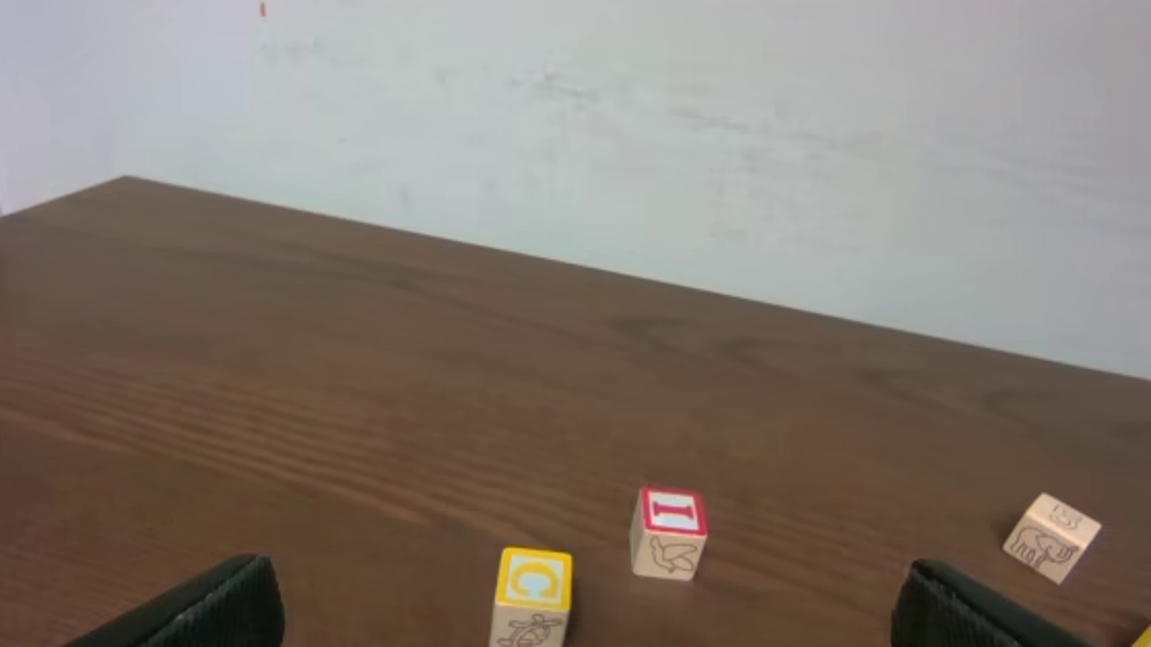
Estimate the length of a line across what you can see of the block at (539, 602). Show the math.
True size ≈ 2.9 cm
Edges: (496, 597), (570, 607)
Size in pixels = √((570 - 496)² + (607 - 597)²) = 75 px
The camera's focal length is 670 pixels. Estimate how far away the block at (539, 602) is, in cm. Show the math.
Distance from the camera = focal length × true size / size in pixels = 670 × 2.9 / 75 = 25.9 cm
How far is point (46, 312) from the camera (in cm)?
43.6
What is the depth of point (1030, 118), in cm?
53.2
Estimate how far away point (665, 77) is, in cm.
56.4
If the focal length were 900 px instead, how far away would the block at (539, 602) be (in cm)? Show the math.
Distance from the camera = focal length × true size / size in pixels = 900 × 2.9 / 75 = 34.8 cm
